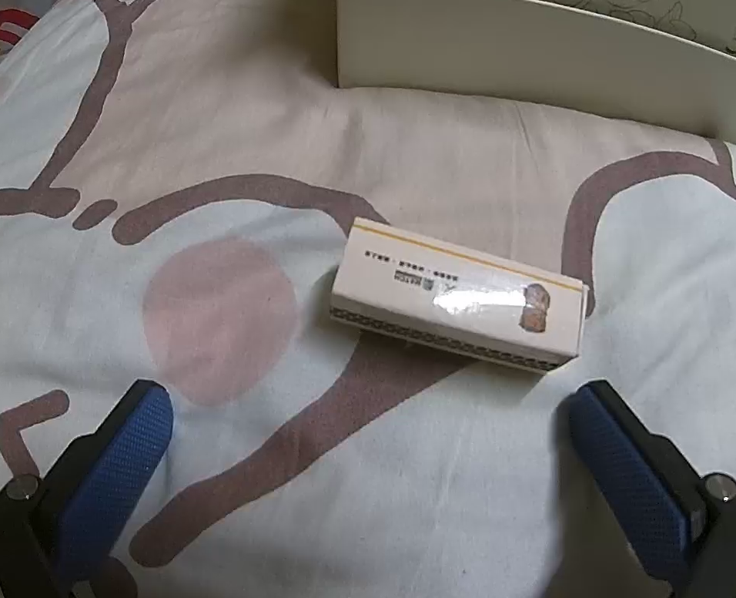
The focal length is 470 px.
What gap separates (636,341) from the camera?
0.112 meters

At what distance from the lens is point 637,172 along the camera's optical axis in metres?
0.145

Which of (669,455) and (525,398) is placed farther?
(525,398)

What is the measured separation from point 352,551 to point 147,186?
0.114 metres

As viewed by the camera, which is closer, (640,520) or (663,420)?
(640,520)

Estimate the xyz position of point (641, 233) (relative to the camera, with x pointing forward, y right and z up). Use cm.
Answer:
(13.1, 8.7, 1.9)

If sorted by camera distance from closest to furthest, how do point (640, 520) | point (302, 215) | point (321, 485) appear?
point (640, 520)
point (321, 485)
point (302, 215)

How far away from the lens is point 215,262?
119 millimetres

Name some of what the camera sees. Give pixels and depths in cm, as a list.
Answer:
- small white carton (460, 300): 9.7 cm
- patterned bedsheet (235, 124): 14.7 cm

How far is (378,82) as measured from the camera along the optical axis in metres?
0.163

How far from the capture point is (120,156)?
13.5 centimetres

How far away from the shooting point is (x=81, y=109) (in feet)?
0.483

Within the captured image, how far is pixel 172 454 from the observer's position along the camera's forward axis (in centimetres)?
9.6

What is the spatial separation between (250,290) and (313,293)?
0.052ft

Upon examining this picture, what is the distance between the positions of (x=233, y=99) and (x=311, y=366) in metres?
0.104

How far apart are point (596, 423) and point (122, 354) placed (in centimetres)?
11.1

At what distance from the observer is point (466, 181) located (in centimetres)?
14.0

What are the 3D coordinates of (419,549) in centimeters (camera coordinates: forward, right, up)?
(8.9, 1.1, -5.3)
